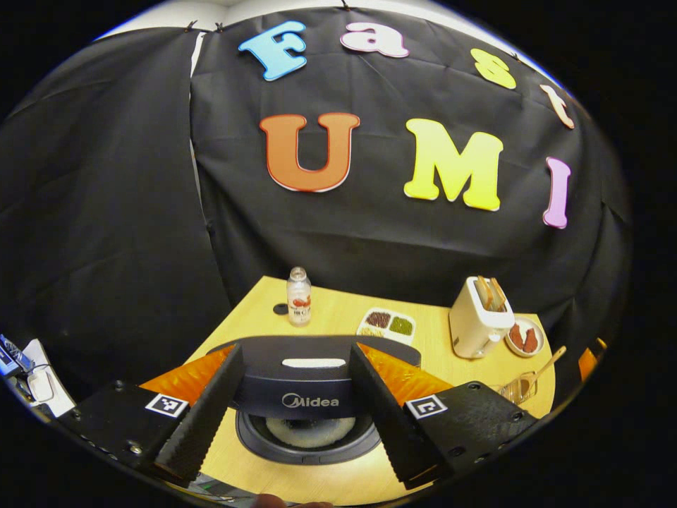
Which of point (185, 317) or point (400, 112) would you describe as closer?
point (400, 112)

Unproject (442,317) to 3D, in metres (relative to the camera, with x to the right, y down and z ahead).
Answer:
(0.320, 0.211, 0.606)

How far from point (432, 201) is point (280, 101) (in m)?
0.602

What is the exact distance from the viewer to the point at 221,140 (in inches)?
23.96

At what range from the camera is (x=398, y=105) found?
1.714ft

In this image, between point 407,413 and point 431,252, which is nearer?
point 407,413

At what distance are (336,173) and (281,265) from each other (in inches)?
16.64

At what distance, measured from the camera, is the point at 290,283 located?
0.489m

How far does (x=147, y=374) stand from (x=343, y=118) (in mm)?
1291

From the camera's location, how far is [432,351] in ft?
1.601

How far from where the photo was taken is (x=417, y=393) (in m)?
0.083

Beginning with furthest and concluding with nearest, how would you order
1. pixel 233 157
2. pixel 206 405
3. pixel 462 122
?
pixel 233 157 → pixel 462 122 → pixel 206 405

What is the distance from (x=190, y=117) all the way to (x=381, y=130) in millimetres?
670

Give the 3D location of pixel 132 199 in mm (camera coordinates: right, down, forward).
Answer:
(-609, -196, 447)

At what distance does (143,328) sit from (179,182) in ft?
2.022

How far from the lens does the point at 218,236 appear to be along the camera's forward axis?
0.799 meters

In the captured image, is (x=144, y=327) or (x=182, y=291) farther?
(x=182, y=291)

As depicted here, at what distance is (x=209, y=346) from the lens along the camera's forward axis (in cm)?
43.6

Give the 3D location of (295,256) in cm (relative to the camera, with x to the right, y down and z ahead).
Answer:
(-15.0, 1.0, 77.0)

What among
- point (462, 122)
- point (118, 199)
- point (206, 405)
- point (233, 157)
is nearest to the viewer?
point (206, 405)

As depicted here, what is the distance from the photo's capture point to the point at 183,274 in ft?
2.264

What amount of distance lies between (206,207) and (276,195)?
294 mm

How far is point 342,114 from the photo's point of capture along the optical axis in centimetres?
56.6
